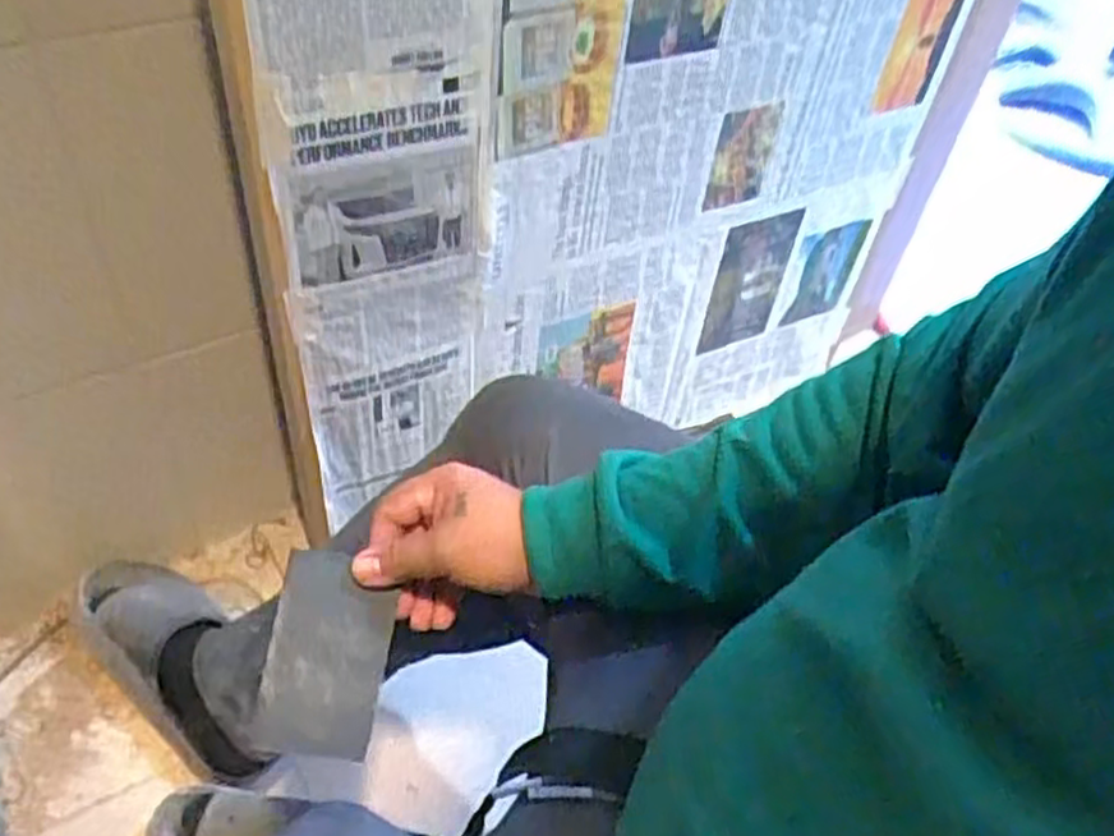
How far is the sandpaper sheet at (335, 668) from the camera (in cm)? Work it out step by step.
Edge pixels: (346, 554), (299, 755)
True span ≈ 12.0 cm
Span in pixels = √((346 − 299)² + (755 − 554)²) = 206 px
Focal length ≈ 940 px
Distance = focal length × true span / span in pixels = 940 × 12.0 / 206 = 54.8 cm
